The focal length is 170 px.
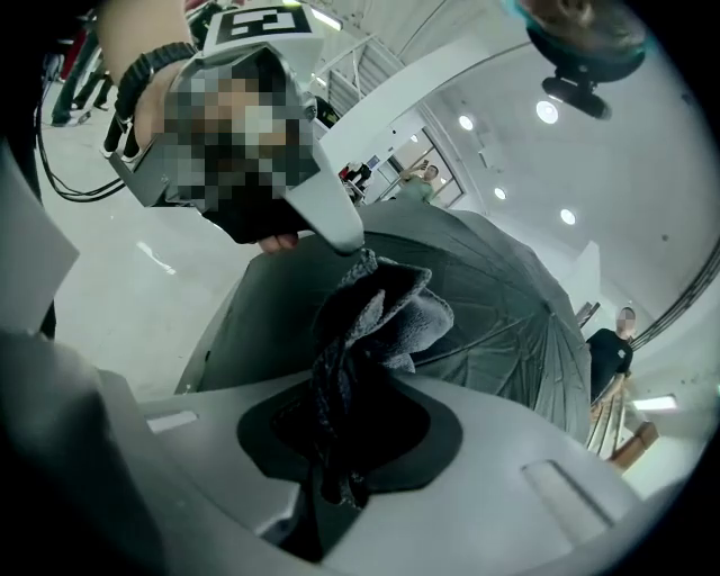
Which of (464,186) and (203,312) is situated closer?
(203,312)

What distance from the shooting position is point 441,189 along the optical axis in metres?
6.293

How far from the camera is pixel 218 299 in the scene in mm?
702

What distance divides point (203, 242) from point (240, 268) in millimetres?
289

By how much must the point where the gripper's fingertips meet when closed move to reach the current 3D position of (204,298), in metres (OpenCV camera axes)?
(-0.714, 0.012, 0.534)

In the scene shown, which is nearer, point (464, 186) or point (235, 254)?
point (235, 254)

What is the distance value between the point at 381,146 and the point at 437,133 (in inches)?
87.86

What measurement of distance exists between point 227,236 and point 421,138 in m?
7.483

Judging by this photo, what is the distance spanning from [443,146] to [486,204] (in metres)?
3.071

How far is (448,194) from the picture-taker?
20.968 feet

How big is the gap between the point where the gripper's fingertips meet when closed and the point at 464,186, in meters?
8.529

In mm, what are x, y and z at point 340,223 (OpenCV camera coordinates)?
(-11, -38, 101)

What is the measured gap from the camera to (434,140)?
198.23 inches

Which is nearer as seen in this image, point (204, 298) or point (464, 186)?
point (204, 298)

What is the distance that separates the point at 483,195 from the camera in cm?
577.1

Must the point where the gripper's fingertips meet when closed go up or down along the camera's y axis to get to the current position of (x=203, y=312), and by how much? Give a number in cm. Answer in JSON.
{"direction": "down", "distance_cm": 6.9}

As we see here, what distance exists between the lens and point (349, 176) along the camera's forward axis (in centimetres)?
527.1

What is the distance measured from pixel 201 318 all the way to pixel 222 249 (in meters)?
0.526

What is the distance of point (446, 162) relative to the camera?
5.653 m

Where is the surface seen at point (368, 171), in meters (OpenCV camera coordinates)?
(0.363, -3.946, 5.304)

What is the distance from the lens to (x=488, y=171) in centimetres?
469.5

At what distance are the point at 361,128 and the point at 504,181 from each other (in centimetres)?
695.0

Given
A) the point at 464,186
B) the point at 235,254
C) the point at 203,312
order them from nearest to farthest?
the point at 203,312 → the point at 235,254 → the point at 464,186

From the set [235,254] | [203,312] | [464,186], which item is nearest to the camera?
[203,312]

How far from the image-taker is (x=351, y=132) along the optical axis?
930mm

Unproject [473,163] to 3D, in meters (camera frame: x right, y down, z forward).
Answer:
(4.329, -4.567, 4.904)

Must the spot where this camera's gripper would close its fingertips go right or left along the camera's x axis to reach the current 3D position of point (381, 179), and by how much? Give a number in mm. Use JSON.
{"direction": "right", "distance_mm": 946}
